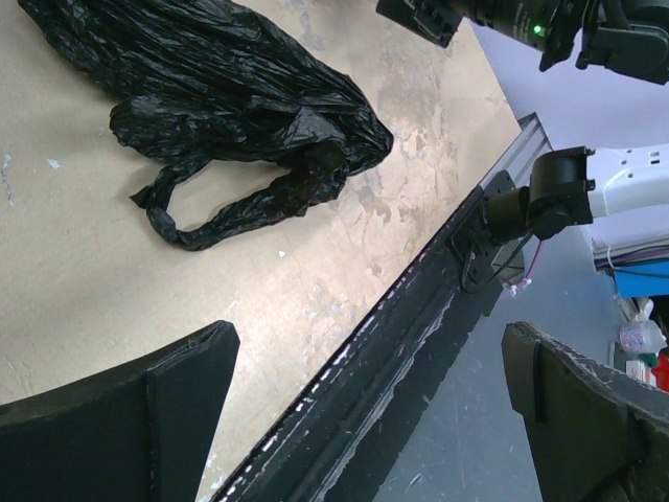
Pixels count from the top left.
Q: To slide the black bag at <233, 98> away from the centre of the photo, which side of it should I push, left or right?
A: right
Q: Scanning the gripper left-to-right across the camera view, does it line up with the black strip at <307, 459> before or after crossing where it is now?
A: before
Q: To centre the black bag at <233, 98> in the frame, would a right or left pan of the camera help?
A: left
